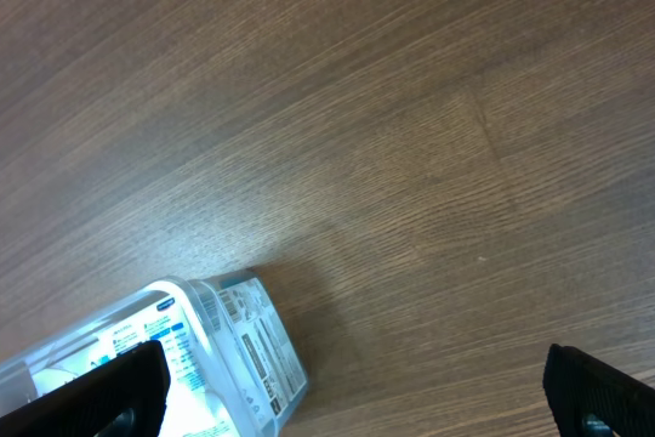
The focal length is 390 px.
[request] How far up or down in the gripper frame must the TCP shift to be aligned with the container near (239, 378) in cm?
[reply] 11.6 cm down
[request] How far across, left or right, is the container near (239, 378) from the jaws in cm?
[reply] 7.8 cm to the left
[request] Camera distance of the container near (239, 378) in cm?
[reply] roughly 23.8 cm
